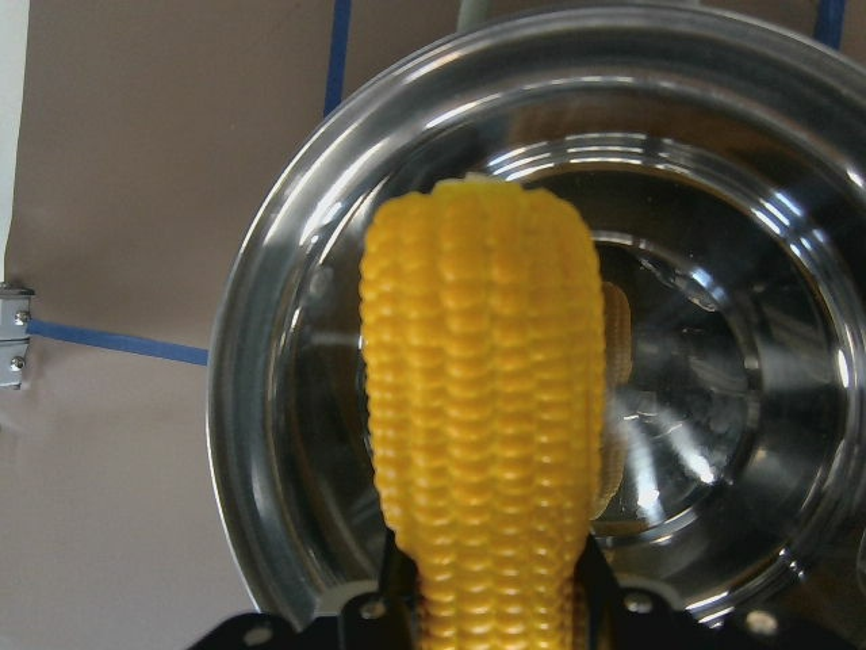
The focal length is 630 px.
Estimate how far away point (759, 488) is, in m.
0.252
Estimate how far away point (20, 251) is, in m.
0.418
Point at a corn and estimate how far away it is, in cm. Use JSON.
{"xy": [482, 310], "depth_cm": 11.5}
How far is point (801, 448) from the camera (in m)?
0.245
